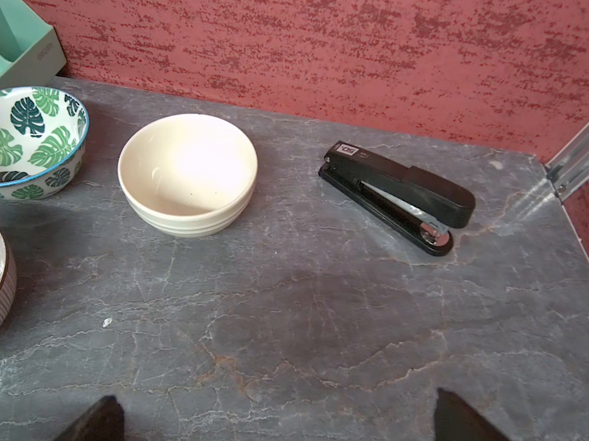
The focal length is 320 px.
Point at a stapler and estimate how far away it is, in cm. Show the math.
Location: (418, 202)
Opposite edges: (324, 159), (460, 227)
Span in the image = √((460 - 324)² + (227 - 159)²) = 152 px
Actual span ≈ 14.4 cm
Depth = focal length × actual span / span in the image = 320 × 14.4 / 152 = 30.3 cm
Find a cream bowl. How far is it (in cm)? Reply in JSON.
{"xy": [187, 161], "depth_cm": 31.8}
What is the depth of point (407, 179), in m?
0.298
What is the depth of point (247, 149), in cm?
28.8
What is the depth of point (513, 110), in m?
0.400
